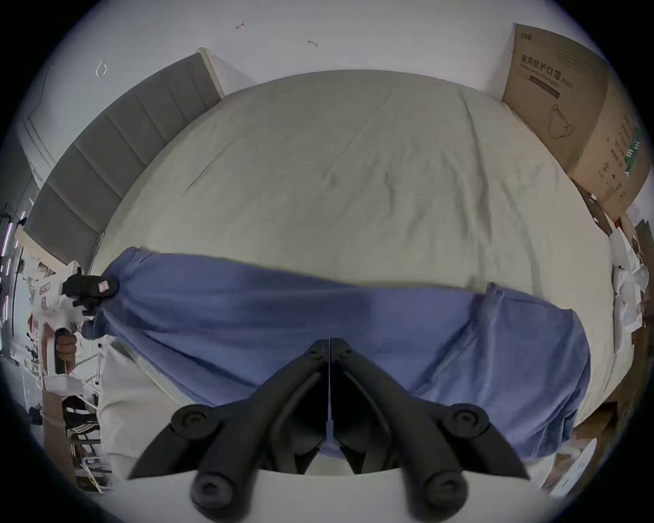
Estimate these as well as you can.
> Can you tell if the surface at [417, 275] is more than 0.2 metres away from the camera?
No
> Can you tell if the surface at [204, 400] is more than 0.3 metres away from the camera?
No
> Can you tell if the surface at [266, 289] is more than 0.1 metres away from the camera?
Yes
> Can you tell if the surface at [276, 115] is more than 0.66 metres away from the camera?
No
> Can you tell if the surface at [292, 275] is more than 0.1 metres away from the camera?
Yes
